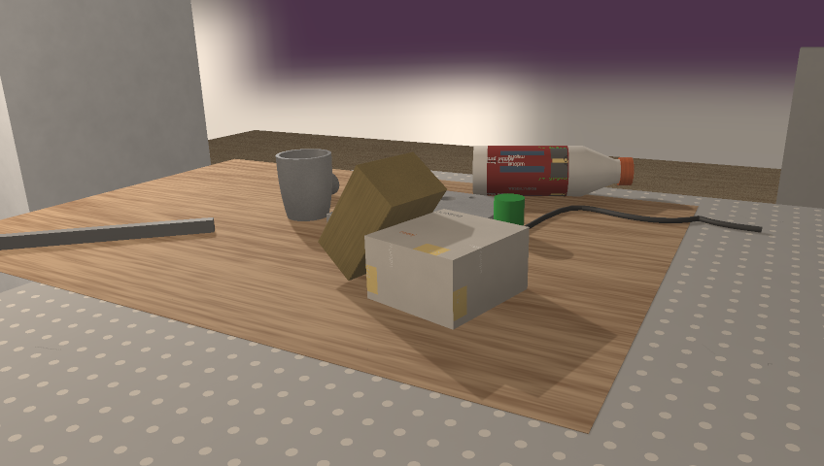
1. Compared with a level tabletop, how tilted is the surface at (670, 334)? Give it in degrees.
0
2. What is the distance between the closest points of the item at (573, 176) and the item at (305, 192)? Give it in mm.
150
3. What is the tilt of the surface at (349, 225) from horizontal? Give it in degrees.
90
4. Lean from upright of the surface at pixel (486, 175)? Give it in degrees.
2
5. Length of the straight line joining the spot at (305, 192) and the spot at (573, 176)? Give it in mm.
277
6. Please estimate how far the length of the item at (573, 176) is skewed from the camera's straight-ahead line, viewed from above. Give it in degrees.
82
